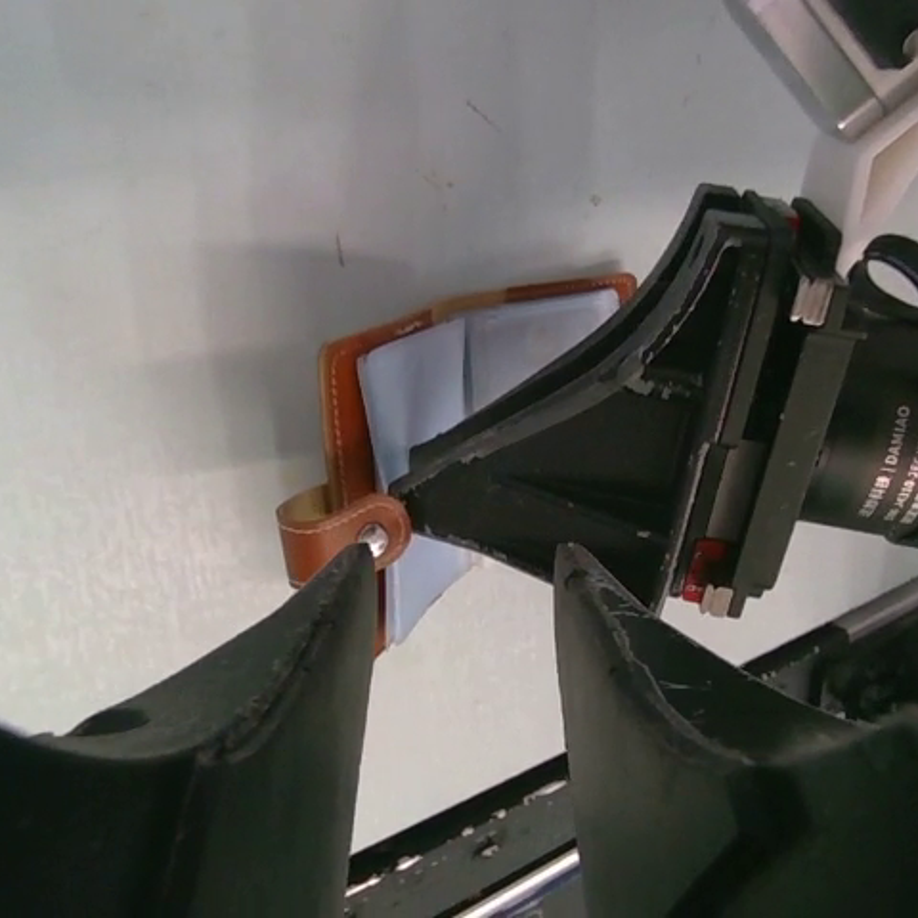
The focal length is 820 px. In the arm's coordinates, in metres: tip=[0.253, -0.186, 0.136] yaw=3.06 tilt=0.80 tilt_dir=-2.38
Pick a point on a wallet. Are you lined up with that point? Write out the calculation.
Wallet: at (423, 368)
Spot straight below the gripper: (228, 413)
Error right in the image: about 0.059 m
Error up in the image: about 0.010 m
Image right, in the arm's axes = (cos(yaw), sin(yaw)) = (cos(3.06), sin(3.06)) = (-0.997, 0.082)
Image up, in the arm's axes = (-sin(yaw), cos(yaw)) = (-0.082, -0.997)
Move = error right * image right + error up * image up = 0.059 * (-0.997, 0.082) + 0.010 * (-0.082, -0.997) = (-0.060, -0.005) m
Goal = tip + move = (0.253, -0.186) + (-0.060, -0.005) = (0.193, -0.191) m
Length of the move = sqrt((-0.060)^2 + (-0.005)^2) = 0.060 m
Lined up (within 0.02 m)? 0.060 >= 0.02, so no
